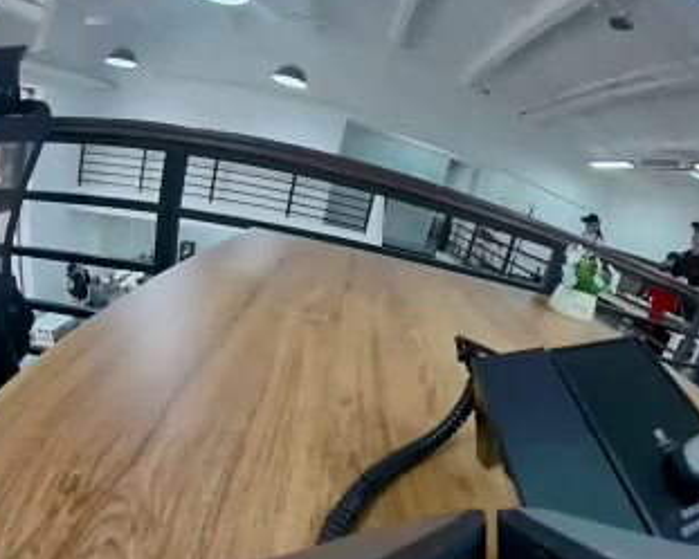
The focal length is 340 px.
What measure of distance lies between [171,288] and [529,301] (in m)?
0.77

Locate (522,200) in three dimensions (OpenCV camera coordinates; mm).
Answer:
(2742, -1395, 5089)

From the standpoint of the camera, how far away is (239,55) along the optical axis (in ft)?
15.40

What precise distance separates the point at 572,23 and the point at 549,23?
23.4cm

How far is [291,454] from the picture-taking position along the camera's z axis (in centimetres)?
21.5

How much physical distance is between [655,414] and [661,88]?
14.261ft

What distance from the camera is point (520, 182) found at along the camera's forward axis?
5.05 m

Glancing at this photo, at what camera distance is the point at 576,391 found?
0.14 m

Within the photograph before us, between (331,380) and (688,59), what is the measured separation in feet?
12.92

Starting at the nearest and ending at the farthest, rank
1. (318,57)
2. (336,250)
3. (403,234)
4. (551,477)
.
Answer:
(551,477) < (336,250) < (318,57) < (403,234)

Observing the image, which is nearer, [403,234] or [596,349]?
[596,349]

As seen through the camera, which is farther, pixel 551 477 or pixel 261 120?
pixel 261 120

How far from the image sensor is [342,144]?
5602 millimetres

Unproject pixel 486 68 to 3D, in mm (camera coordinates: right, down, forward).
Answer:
(1590, -2886, 3998)

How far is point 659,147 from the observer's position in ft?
10.96

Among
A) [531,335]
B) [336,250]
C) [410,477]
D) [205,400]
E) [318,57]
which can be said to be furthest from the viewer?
[318,57]

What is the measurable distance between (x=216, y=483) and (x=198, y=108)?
587.9 centimetres

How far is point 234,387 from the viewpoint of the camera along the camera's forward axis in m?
0.28

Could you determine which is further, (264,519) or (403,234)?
(403,234)

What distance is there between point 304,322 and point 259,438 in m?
0.20

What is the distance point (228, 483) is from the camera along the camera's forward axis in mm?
185

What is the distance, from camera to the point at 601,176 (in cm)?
468.2

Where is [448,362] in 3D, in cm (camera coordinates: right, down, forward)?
(11.3, 9.8, 37.9)
